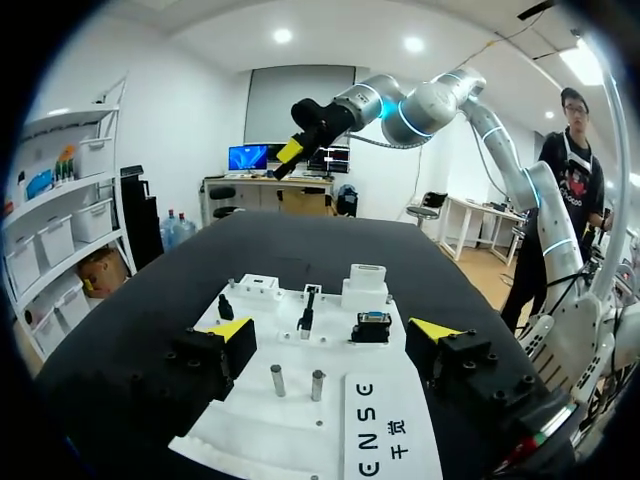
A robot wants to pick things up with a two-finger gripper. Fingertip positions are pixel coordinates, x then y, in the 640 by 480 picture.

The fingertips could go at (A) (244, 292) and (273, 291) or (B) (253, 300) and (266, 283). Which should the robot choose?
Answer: B

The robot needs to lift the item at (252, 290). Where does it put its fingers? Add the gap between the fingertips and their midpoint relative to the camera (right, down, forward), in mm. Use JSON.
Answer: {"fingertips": [[233, 292], [285, 291]], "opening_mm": 76, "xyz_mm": [-100, 68, 281]}

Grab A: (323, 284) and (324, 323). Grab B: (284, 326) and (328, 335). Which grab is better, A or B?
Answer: B

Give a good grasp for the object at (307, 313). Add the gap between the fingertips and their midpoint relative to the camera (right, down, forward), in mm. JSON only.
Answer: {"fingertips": [[288, 320], [332, 328]], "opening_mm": 51, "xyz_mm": [-22, 90, 224]}

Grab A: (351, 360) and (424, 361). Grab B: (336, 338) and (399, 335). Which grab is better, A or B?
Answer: B

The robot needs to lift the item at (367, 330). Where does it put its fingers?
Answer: [[335, 339], [399, 333]]

